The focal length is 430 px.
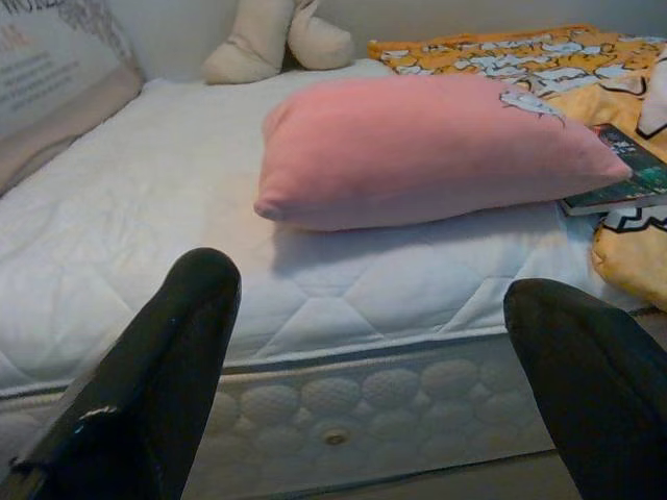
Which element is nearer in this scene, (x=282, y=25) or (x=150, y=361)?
(x=150, y=361)

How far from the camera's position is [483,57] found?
1.166 metres

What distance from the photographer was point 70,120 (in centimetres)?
94.2

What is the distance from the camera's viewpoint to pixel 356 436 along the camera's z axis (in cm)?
47.8

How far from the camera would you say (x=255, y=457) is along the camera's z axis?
0.488 m

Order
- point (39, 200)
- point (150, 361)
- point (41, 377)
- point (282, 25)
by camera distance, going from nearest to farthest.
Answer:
point (150, 361), point (41, 377), point (39, 200), point (282, 25)

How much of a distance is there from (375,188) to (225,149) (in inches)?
17.97

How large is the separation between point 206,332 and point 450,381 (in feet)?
1.364

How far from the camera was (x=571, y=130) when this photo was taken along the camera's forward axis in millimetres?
421

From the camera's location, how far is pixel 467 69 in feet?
3.554

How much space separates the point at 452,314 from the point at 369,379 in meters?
0.108

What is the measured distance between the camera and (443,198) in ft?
1.399

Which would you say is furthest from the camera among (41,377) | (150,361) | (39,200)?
(39,200)

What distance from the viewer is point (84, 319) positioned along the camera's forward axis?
437mm

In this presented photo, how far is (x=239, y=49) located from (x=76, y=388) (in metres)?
1.363

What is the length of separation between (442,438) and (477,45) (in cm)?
124.9

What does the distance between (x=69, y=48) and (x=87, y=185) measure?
0.553m

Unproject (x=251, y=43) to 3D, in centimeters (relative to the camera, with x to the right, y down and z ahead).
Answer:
(-25.5, -61.3, 124.5)

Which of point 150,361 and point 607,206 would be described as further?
point 607,206

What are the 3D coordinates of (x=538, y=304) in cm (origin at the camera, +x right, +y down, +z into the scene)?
(4.1, 1.1, 8.8)

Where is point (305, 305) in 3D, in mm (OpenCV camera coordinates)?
(-33, 55, 432)

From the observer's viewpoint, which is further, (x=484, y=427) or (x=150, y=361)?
(x=484, y=427)

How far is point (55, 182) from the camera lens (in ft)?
2.374
